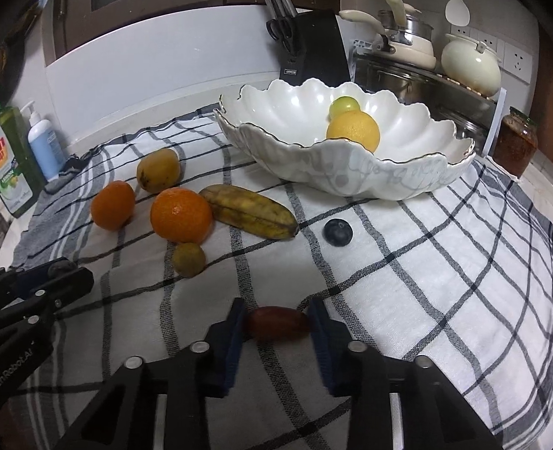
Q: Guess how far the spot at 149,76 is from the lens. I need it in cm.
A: About 34.5 cm.
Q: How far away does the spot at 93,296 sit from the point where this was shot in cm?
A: About 12.7 cm.
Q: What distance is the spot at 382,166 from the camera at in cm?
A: About 12.7 cm.
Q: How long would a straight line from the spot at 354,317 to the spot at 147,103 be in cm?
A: About 51.3 cm.
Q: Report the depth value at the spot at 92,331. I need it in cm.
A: About 10.7 cm.
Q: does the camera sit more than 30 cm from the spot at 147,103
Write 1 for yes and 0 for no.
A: 1
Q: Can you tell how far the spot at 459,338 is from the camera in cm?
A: About 9.9 cm.
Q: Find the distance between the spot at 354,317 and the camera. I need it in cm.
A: About 12.0 cm.
